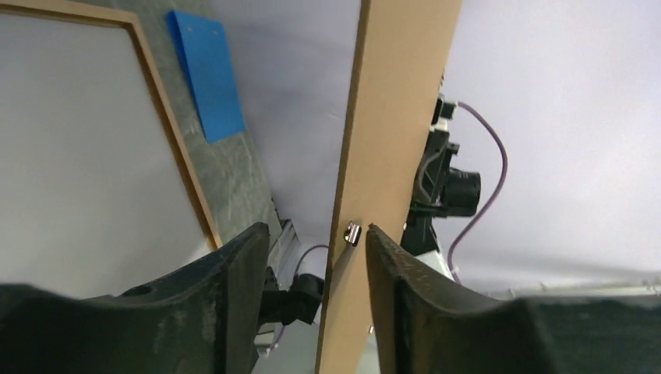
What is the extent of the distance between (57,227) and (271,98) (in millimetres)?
536

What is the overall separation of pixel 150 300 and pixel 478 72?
75.8 cm

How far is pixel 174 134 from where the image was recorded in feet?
1.72

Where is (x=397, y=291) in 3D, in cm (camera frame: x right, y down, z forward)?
(1.6, 2.4, 7.9)

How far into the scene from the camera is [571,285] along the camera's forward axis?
0.85 meters

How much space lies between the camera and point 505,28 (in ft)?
2.13

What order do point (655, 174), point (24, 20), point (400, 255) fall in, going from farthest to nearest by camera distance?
point (655, 174) > point (24, 20) > point (400, 255)

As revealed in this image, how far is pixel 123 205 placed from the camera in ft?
1.42

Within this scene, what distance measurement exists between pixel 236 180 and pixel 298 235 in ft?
1.00

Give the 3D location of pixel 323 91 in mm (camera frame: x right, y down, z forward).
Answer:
(-13, -222, 766)

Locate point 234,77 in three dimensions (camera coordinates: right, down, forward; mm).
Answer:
(-210, -246, 740)

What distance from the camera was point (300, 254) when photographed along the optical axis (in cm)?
96.0

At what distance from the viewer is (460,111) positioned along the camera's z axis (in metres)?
0.73

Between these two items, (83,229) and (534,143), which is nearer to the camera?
(83,229)

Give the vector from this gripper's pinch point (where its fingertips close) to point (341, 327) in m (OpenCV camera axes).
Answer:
(0.012, 0.058, 0.033)

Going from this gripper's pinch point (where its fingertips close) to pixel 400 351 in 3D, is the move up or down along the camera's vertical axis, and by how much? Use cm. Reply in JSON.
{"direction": "down", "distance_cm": 1.8}

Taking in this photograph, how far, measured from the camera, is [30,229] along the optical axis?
1.070 feet

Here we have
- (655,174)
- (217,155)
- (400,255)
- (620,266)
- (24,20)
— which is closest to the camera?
(400,255)

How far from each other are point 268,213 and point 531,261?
2.195ft

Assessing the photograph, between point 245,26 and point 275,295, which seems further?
point 245,26

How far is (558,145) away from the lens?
716mm

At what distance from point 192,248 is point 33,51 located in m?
0.32

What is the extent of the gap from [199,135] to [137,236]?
227mm

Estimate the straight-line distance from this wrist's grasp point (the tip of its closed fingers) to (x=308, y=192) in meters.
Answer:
0.73

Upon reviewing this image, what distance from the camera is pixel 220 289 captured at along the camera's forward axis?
8.3 centimetres

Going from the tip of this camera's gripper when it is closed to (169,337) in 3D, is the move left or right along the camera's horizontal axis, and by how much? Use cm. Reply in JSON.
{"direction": "left", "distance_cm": 2.1}

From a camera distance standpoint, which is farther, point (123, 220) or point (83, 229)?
point (123, 220)
